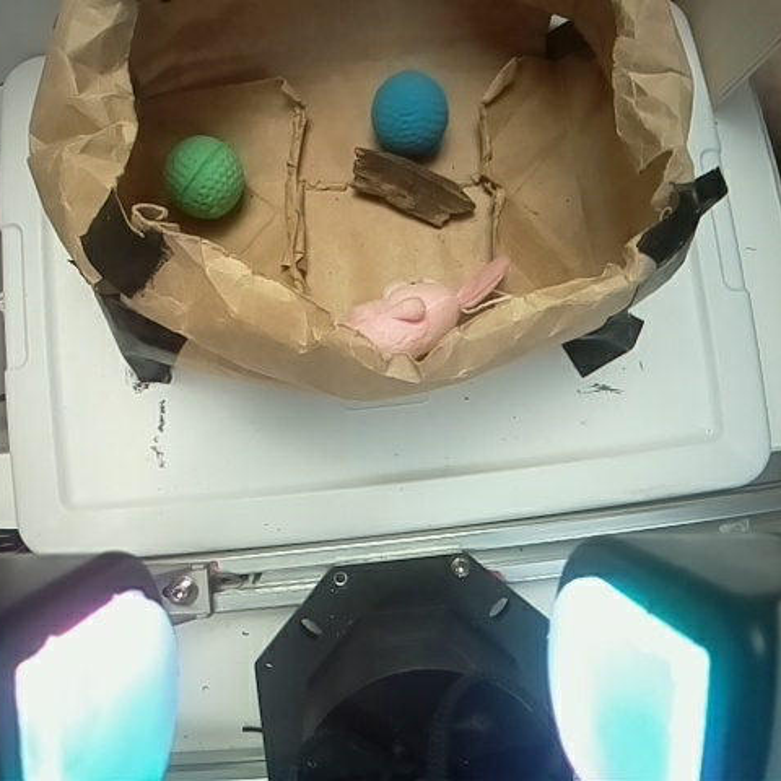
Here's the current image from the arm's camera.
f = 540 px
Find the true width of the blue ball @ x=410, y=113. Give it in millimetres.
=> 39mm
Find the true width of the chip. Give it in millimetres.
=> 25mm
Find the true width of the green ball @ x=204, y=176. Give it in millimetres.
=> 38mm
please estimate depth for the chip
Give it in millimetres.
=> 281mm
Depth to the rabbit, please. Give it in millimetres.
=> 249mm
